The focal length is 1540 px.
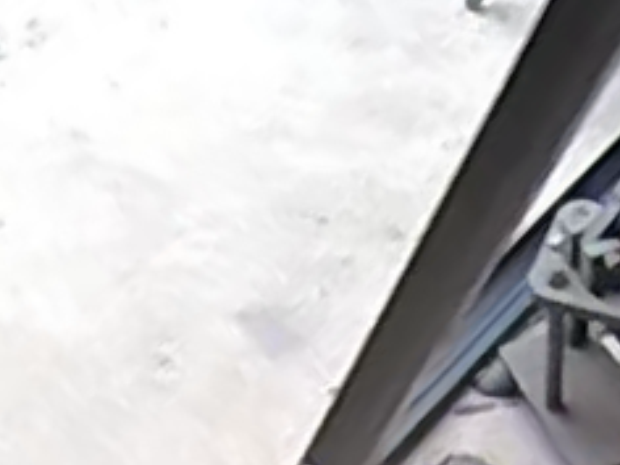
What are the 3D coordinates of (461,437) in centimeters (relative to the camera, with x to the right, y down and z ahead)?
(17.7, 24.0, 179.2)

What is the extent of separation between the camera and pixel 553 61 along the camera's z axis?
116.3 cm

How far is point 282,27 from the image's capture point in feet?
8.274

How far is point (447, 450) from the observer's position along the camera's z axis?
5.855 feet

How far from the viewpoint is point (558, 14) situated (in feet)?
3.699

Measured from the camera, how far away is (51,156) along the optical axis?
225.6 centimetres

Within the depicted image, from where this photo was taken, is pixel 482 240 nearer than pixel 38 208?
Yes

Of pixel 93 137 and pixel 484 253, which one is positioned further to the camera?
pixel 93 137

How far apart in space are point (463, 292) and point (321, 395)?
0.358 meters

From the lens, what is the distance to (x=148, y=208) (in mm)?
2173

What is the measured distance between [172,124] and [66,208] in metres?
0.245

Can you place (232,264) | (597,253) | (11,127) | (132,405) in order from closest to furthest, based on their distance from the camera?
1. (597,253)
2. (132,405)
3. (232,264)
4. (11,127)

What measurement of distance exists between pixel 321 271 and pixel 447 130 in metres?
0.344

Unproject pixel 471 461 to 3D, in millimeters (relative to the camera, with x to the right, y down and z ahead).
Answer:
(187, 264, 1768)

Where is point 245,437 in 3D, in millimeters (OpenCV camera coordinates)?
(-76, 242, 1814)

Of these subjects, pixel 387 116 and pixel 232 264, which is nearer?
pixel 232 264

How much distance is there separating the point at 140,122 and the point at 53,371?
53.6 cm

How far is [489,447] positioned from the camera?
176.9cm

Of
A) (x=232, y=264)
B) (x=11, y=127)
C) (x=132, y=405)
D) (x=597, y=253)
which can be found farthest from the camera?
(x=11, y=127)

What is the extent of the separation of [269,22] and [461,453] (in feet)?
3.231

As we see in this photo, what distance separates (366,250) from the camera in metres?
2.050

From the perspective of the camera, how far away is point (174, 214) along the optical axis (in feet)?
7.122

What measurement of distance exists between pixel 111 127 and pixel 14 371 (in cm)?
51.0
